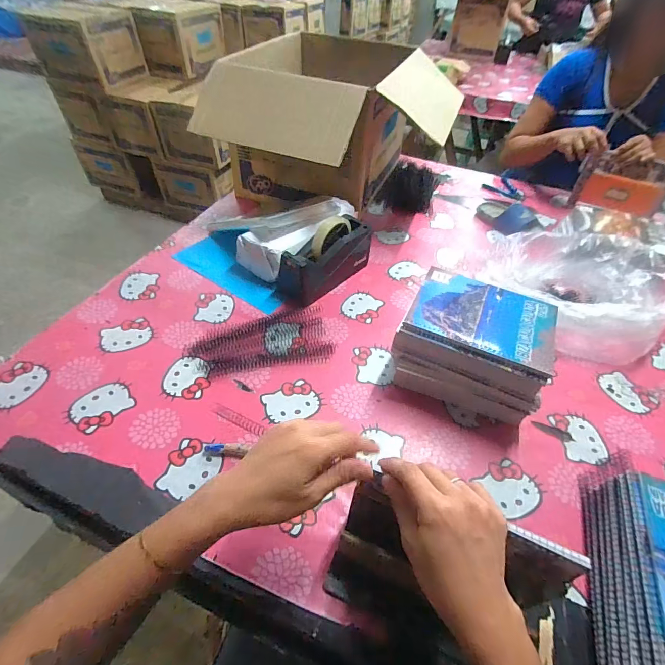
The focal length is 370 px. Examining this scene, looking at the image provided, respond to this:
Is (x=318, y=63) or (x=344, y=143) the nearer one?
(x=344, y=143)

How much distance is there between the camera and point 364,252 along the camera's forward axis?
2.566 ft

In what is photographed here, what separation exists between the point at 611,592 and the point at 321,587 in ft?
0.991

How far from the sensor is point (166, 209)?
259.2cm

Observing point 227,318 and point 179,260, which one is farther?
point 179,260

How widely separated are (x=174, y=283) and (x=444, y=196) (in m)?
0.775

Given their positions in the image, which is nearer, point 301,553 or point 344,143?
point 301,553

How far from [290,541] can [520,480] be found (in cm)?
31.6

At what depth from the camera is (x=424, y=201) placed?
3.269 feet

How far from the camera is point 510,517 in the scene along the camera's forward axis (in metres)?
0.476

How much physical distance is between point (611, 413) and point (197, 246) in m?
0.849

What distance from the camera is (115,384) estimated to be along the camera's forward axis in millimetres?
577

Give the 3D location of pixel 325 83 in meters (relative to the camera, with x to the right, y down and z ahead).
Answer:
(-0.014, -0.476, 0.713)

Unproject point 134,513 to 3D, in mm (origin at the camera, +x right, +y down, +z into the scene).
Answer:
(-239, 219, 451)

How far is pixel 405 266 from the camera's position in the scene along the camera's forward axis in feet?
2.737

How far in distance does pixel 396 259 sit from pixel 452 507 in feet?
2.093

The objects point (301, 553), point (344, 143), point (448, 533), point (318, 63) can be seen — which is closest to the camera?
point (448, 533)

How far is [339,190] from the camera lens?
847mm

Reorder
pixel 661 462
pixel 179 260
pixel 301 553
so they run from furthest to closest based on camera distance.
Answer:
pixel 179 260, pixel 661 462, pixel 301 553

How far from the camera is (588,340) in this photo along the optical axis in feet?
2.158

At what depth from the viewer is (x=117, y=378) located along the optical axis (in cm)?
58.3

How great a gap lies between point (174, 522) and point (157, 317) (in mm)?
459

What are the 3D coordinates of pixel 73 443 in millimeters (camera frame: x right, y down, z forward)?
(-350, 150, 504)
